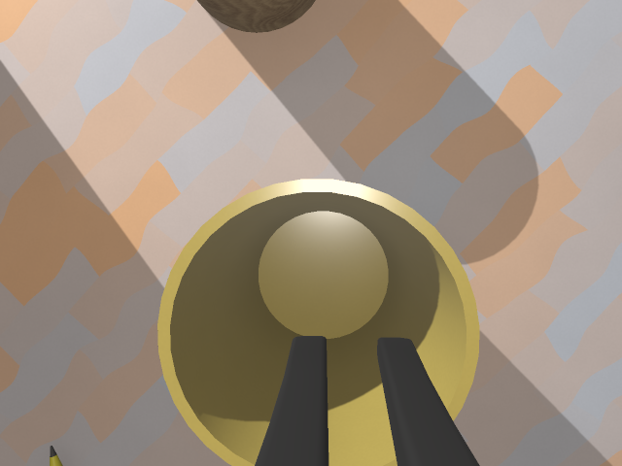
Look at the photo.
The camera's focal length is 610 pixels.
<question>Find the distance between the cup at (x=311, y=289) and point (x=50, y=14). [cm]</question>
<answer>14 cm</answer>
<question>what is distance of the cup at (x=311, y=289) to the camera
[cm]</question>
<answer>22 cm</answer>
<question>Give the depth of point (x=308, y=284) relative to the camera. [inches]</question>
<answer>9 in</answer>
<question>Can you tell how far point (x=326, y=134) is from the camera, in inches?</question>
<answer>9 in</answer>
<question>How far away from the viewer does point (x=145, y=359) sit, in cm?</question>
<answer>23 cm</answer>
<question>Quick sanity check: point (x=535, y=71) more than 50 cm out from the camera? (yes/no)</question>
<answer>no</answer>
